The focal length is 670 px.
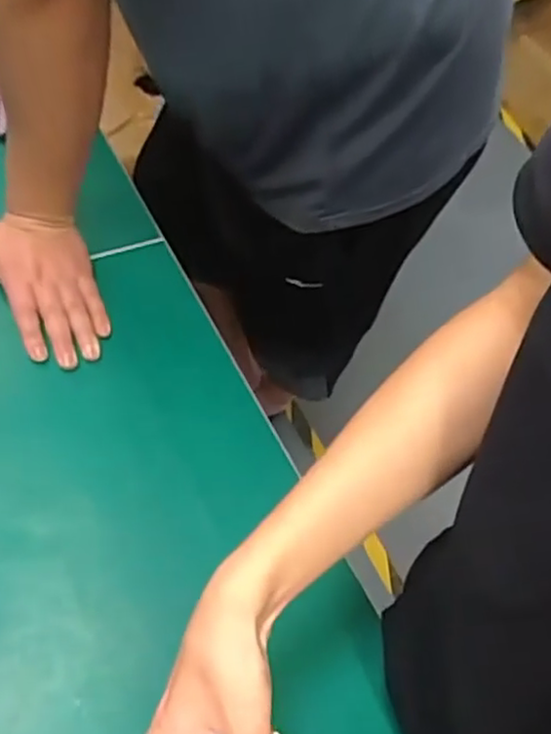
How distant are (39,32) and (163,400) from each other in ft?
1.028

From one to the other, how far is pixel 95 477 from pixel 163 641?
6.57 inches

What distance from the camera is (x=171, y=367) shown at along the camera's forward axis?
26.85 inches

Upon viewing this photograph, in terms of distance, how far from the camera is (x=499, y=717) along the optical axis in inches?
13.28

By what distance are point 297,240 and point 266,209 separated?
0.219 ft

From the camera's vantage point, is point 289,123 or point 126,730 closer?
point 126,730

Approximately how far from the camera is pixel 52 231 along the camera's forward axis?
27.73 inches

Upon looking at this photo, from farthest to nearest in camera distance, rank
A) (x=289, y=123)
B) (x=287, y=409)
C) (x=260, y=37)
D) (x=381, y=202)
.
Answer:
(x=287, y=409)
(x=381, y=202)
(x=289, y=123)
(x=260, y=37)

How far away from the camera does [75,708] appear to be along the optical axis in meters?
0.471

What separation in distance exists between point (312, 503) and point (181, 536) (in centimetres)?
25.4

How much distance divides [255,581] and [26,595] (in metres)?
0.275

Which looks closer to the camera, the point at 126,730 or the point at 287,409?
the point at 126,730

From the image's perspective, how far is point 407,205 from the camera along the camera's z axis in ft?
2.606

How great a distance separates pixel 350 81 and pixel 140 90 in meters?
0.825

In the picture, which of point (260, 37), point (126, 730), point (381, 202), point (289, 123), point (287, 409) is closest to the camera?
point (126, 730)

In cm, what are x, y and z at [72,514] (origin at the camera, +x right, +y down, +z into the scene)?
(-18.2, 13.3, 57.6)

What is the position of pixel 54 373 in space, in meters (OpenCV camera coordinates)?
(-0.218, 0.010, 0.652)

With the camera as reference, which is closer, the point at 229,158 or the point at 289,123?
the point at 289,123

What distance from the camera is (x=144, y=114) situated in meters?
1.357

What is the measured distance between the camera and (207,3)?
578 mm

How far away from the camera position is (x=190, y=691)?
0.340m

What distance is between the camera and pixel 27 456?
61.1 cm

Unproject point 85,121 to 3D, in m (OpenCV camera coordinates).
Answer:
(-0.167, -0.205, 0.611)
